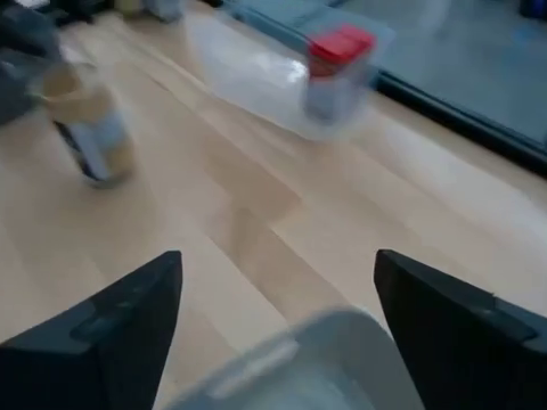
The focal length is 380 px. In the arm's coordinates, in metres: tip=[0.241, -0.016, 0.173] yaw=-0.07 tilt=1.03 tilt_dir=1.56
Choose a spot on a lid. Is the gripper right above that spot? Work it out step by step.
Lid: at (340, 44)
Where the gripper would land: (295, 400)
Offset right in the picture ~ 0.069 m
Offset up in the picture ~ 0.312 m
Picture right, in the arm's axes = (cos(yaw), sin(yaw)) = (cos(-0.07), sin(-0.07)) = (0.998, -0.070)
Picture up, in the arm's axes = (-sin(yaw), cos(yaw)) = (0.070, 0.998)
Move = offset right * picture right + offset up * picture up = 0.069 * (0.998, -0.070) + 0.312 * (0.070, 0.998) = (0.091, 0.307) m
Target = tip + move = (0.241, -0.016) + (0.091, 0.307) = (0.332, 0.291) m
Distance to move = sqrt(0.091**2 + 0.307**2) = 0.320 m
Lined up (within 0.02 m)? 0.320 >= 0.02, so no
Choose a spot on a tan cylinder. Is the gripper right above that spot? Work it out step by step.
Tan cylinder: at (72, 92)
Where the gripper would land: (295, 400)
Offset right in the picture ~ -0.176 m
Offset up in the picture ~ 0.226 m
Picture right, in the arm's axes = (cos(yaw), sin(yaw)) = (cos(-0.07), sin(-0.07)) = (0.998, -0.070)
Picture up, in the arm's axes = (-sin(yaw), cos(yaw)) = (0.070, 0.998)
Move = offset right * picture right + offset up * picture up = -0.176 * (0.998, -0.070) + 0.226 * (0.070, 0.998) = (-0.160, 0.238) m
Target = tip + move = (0.241, -0.016) + (-0.160, 0.238) = (0.081, 0.222) m
Distance to move = sqrt((-0.160)**2 + 0.238**2) = 0.287 m
Lined up (within 0.02 m)? 0.287 >= 0.02, so no
